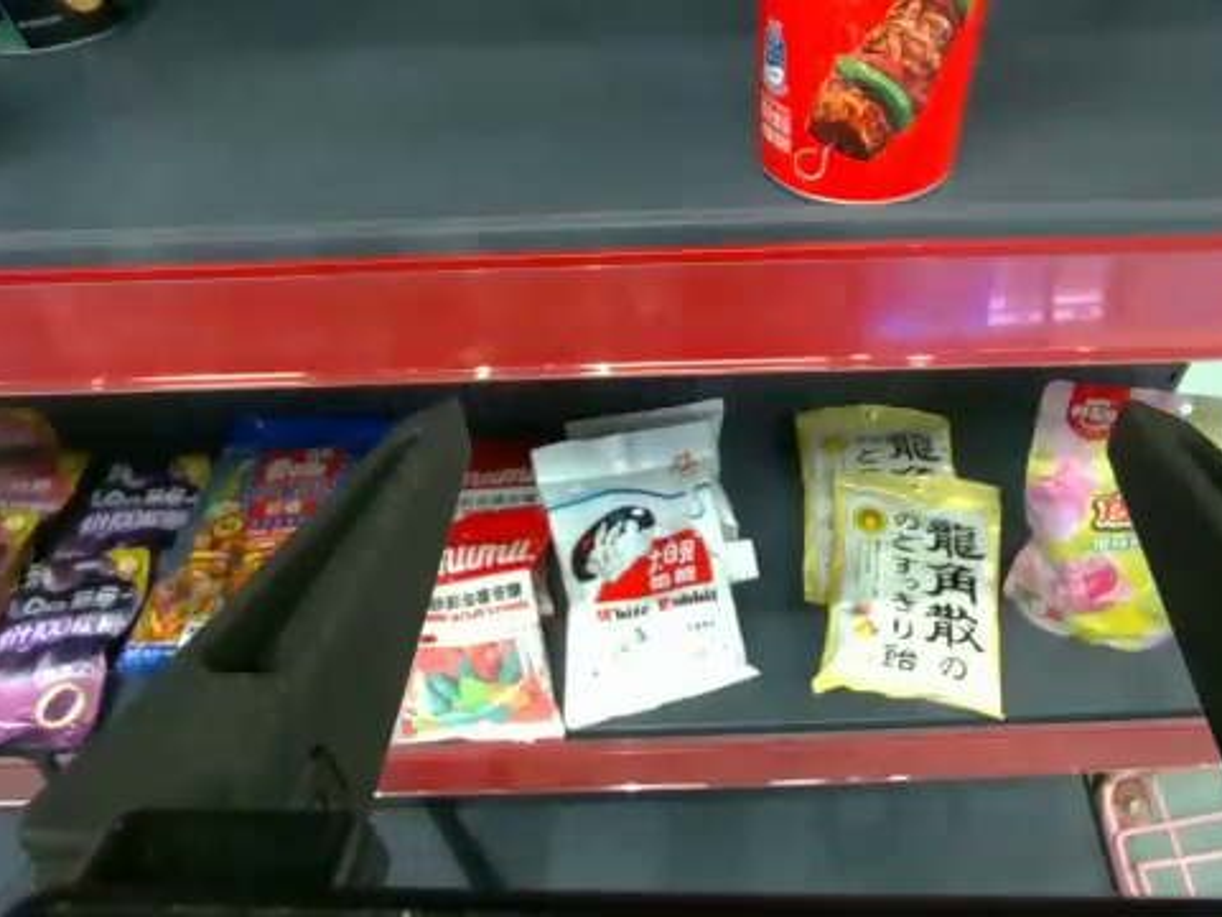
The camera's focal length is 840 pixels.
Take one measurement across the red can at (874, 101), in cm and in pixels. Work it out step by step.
True size ≈ 6.1 cm
Edge pixels: (759, 101), (963, 101)
Size in the image = 963 − 759 = 204 px
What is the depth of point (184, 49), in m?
0.358
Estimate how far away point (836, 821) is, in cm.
92.8
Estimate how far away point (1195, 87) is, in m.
0.308
